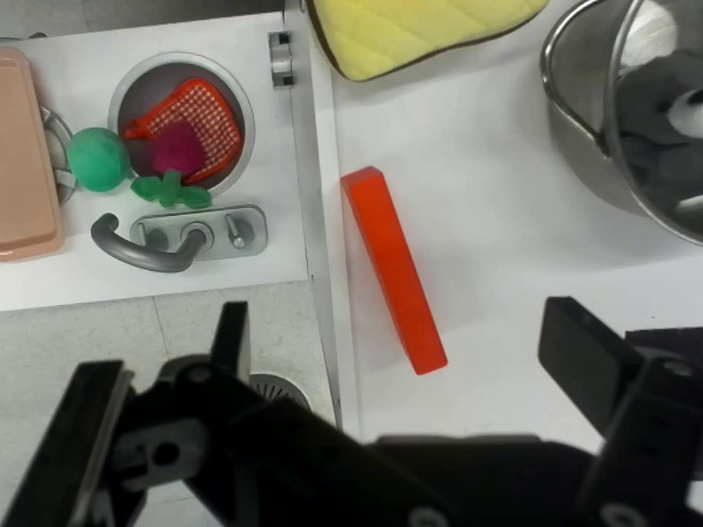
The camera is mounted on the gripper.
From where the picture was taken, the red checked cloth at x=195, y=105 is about 62 centimeters away.
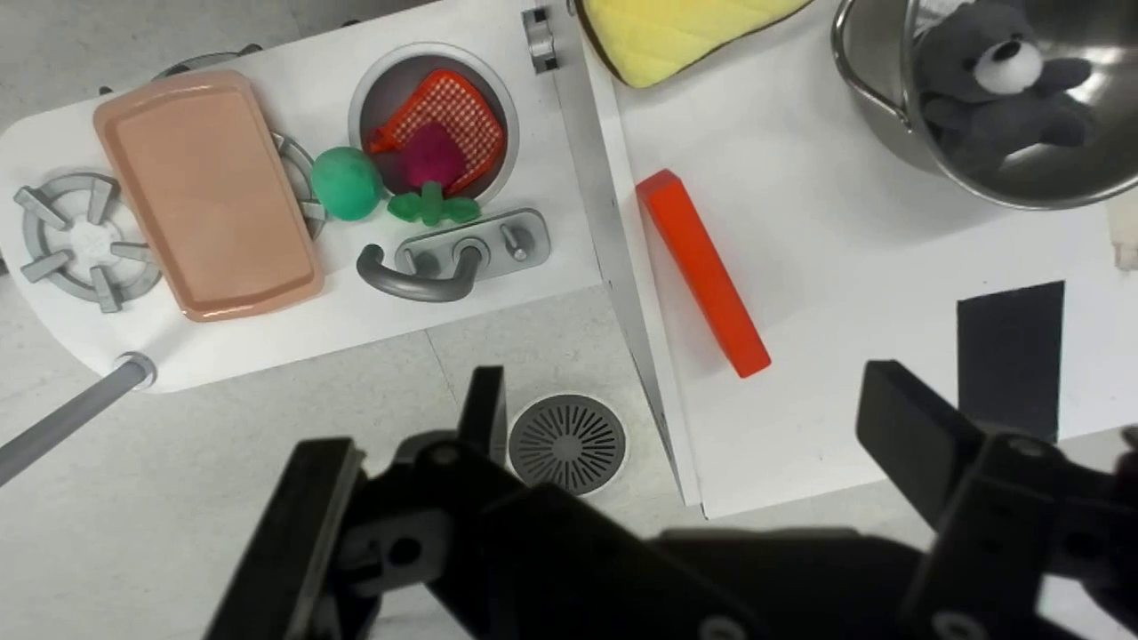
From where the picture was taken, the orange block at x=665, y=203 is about 25 centimeters away.
